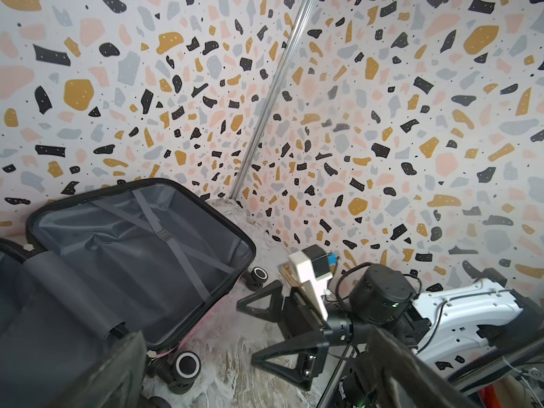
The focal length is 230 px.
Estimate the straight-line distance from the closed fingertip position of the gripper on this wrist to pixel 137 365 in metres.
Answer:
0.05

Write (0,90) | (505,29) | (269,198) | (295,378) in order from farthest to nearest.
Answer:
1. (269,198)
2. (505,29)
3. (0,90)
4. (295,378)

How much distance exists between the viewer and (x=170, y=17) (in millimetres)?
522

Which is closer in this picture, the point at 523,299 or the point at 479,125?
the point at 523,299

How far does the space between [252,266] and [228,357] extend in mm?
293

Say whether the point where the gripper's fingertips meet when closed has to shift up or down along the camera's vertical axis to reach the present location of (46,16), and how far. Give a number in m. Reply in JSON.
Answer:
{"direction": "up", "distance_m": 0.353}

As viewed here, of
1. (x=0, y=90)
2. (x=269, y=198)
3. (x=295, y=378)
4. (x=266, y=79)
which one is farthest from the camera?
(x=269, y=198)

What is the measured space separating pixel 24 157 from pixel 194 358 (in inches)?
20.51

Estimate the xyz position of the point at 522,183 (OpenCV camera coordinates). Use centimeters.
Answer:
(61.1, -4.7, 60.2)

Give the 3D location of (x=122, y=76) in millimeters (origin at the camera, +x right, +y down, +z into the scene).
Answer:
(-340, -270, 507)

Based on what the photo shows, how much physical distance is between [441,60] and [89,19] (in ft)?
2.69

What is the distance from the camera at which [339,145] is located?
0.82 metres

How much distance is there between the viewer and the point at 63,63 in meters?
0.42

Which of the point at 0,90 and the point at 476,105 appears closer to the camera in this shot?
the point at 0,90

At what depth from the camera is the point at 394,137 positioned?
0.73 m

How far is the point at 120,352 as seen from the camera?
72 mm

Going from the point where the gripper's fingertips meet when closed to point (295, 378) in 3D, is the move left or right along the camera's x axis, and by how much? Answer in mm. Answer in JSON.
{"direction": "right", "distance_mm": 33}

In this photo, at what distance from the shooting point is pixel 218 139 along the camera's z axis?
33.36 inches

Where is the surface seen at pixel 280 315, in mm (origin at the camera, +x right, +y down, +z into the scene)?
(12, 166, 359)

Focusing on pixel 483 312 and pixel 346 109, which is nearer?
pixel 483 312

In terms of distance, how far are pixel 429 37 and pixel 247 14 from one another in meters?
0.50

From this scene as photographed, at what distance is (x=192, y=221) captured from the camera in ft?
2.43

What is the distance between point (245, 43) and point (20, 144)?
0.61 m

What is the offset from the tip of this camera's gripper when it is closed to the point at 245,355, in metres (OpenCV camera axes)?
(-0.057, 0.286, 0.438)

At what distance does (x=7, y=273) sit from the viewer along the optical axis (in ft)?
1.27

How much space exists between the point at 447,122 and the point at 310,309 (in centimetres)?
64.2

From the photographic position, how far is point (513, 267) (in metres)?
0.63
